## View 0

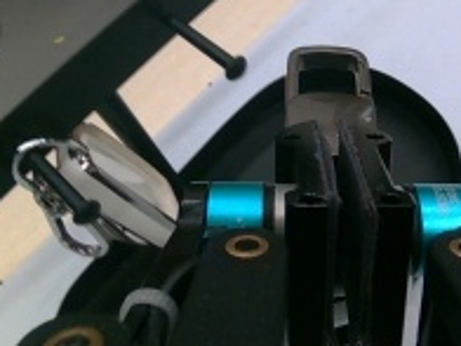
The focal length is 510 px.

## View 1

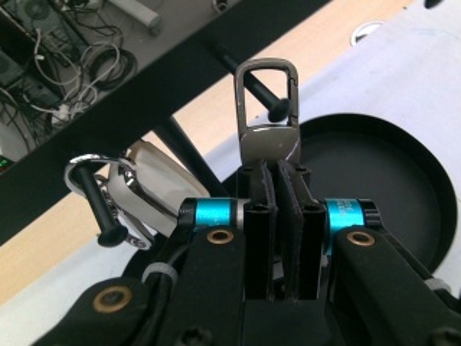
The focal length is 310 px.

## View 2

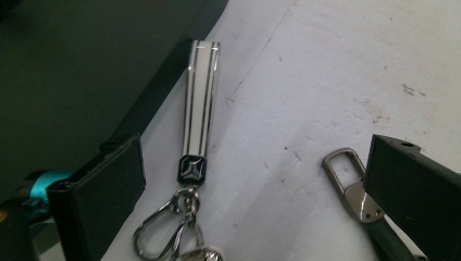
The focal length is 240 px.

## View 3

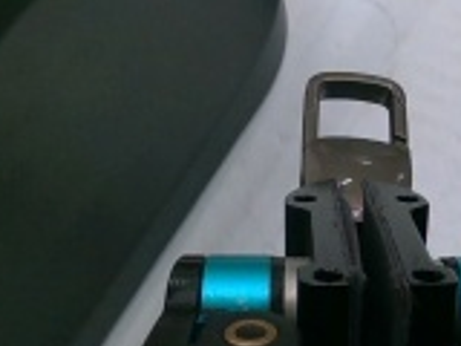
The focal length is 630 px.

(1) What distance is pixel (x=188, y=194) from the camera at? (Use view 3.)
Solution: Approx. 25.8cm.
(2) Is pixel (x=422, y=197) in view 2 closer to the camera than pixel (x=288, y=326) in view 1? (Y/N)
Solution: Y.
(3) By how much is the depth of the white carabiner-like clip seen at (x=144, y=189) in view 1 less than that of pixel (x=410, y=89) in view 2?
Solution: 3.6cm.
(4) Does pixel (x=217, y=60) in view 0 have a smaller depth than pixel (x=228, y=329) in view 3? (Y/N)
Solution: N.
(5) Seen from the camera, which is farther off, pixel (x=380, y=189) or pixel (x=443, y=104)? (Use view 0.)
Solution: Pixel (x=443, y=104).
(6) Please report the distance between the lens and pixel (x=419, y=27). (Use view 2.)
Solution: Approx. 17.3cm.
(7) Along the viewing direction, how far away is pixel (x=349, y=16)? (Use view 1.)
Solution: Approx. 35.9cm.
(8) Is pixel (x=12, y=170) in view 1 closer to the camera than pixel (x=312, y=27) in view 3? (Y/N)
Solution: Y.
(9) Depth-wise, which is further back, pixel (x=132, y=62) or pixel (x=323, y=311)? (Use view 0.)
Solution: Pixel (x=132, y=62).
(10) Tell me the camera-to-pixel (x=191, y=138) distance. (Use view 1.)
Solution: Approx. 34.4cm.
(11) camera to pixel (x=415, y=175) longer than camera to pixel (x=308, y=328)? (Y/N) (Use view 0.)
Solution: Y.
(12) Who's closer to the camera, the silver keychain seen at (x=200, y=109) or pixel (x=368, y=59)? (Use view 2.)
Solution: The silver keychain seen at (x=200, y=109).
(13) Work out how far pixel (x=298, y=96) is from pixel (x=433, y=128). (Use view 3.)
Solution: Approx. 6.1cm.
